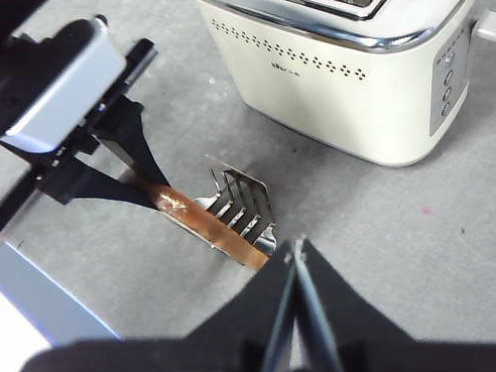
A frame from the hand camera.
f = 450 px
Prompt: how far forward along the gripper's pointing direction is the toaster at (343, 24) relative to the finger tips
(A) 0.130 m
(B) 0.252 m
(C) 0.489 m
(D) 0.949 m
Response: B

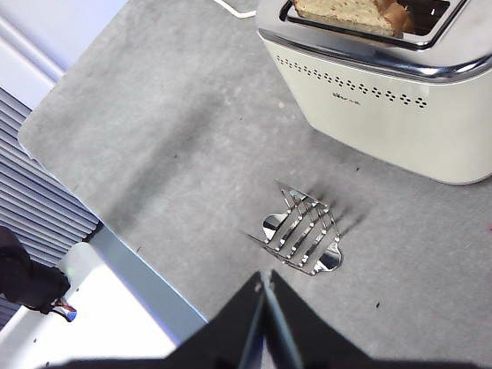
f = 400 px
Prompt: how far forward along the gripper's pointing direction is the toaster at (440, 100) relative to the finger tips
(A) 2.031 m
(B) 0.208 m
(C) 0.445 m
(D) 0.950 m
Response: B

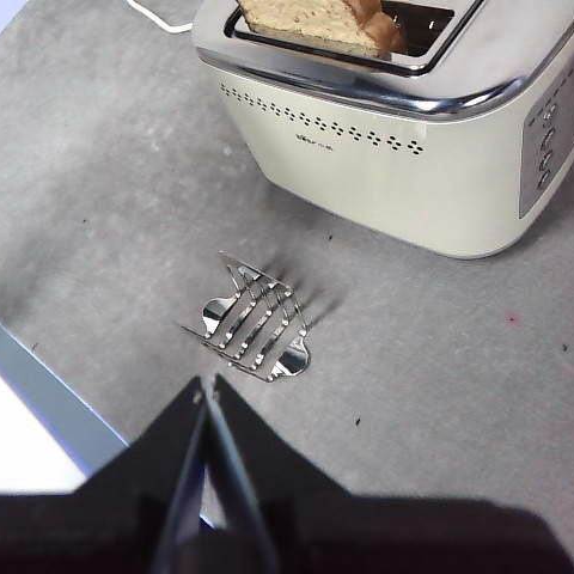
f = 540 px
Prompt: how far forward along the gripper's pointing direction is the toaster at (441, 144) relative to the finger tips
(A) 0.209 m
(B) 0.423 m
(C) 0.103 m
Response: A

